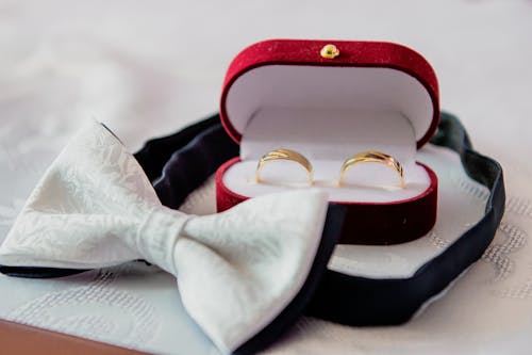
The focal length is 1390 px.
closest to lens, the red velvet ring box or the surface at (482, 99) ... The red velvet ring box
Distance (the red velvet ring box at pixel (335, 129), the bow tie knot at pixel (161, 237)) ... 102 mm
line length the gold wedding ring at pixel (372, 160) to the surface at (461, 17) ... 195 mm
deeper object, the surface at (461, 17) vs the bow tie knot at pixel (161, 237) ... The surface at (461, 17)
the gold wedding ring at pixel (372, 160) z-depth ... 440 mm
